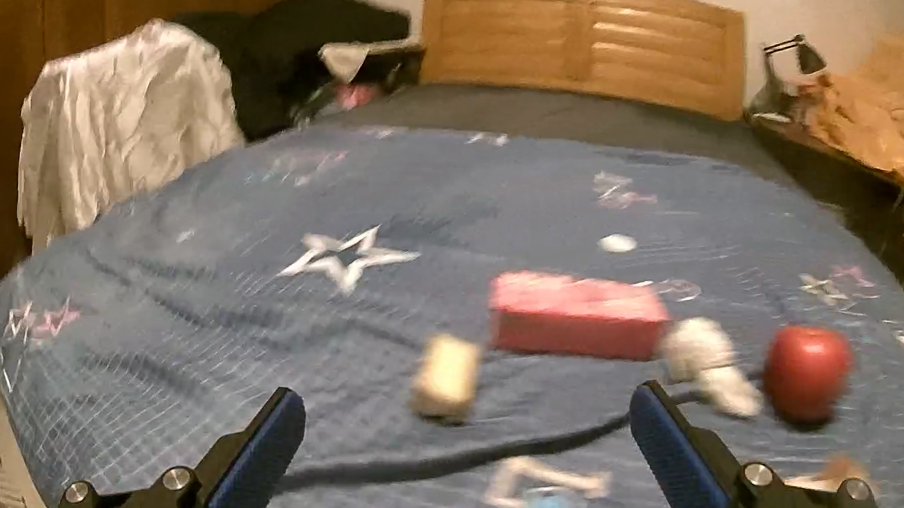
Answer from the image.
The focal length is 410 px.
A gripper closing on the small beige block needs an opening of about 39 mm.
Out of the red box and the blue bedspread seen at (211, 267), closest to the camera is the red box.
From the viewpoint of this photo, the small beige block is 243 mm away.
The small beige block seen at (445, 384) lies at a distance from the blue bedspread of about 329 mm.
